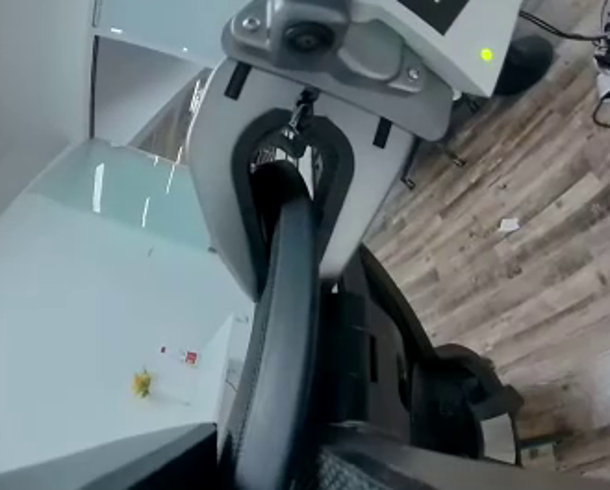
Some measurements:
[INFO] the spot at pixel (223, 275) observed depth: 1.89 m
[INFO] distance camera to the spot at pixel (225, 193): 0.12 m
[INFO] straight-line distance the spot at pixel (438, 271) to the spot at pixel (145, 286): 1.72 m
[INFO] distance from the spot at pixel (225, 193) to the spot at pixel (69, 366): 1.64 m
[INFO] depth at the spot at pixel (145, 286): 1.56 m
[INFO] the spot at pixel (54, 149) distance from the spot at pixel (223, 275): 2.10 m
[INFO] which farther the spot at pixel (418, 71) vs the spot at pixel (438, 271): The spot at pixel (438, 271)
